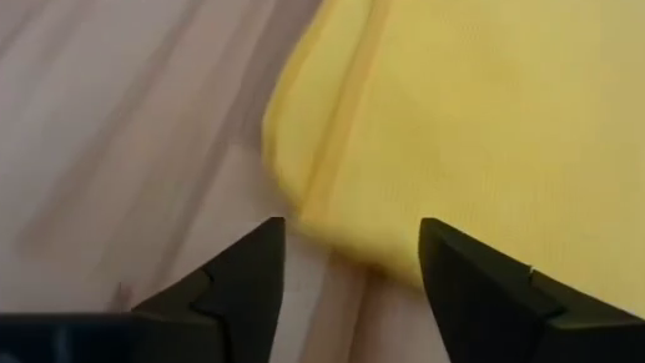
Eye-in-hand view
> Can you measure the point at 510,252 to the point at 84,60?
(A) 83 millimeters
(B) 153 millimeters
(B) 153 millimeters
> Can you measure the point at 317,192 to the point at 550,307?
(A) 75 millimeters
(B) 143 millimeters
(A) 75 millimeters
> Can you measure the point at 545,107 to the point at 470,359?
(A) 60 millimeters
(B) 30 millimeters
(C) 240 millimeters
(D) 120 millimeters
(D) 120 millimeters
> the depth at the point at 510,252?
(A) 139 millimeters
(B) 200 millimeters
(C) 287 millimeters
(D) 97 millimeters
(A) 139 millimeters
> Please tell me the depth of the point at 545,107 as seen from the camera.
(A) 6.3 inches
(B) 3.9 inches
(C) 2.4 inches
(A) 6.3 inches
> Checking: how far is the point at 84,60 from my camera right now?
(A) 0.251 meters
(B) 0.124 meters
(B) 0.124 meters
